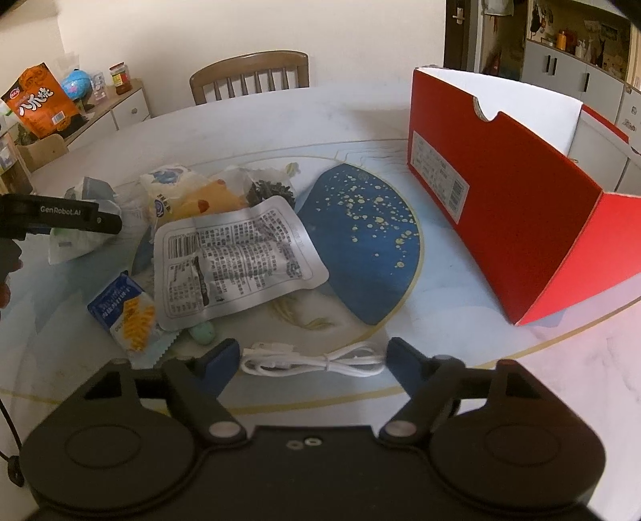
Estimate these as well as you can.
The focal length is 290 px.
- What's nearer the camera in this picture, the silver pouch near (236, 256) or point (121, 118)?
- Of the silver pouch near (236, 256) and point (121, 118), the shallower in depth is the silver pouch near (236, 256).
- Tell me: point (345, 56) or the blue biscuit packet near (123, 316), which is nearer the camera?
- Of point (345, 56) and the blue biscuit packet near (123, 316), the camera is closer to the blue biscuit packet near (123, 316).
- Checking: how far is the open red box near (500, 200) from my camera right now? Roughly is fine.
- The open red box near (500, 200) sits 160 mm from the camera.
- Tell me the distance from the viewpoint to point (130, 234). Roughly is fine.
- Point (130, 234) lies at roughly 256 mm from the camera.
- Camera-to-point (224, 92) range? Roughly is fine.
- The estimated depth of point (224, 92) from the camera is 976 mm.
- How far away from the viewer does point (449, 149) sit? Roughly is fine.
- From the viewpoint of this photo, point (449, 149) is 203 mm away.
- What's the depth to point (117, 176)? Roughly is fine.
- The distance from the camera to point (117, 176) is 354 mm.
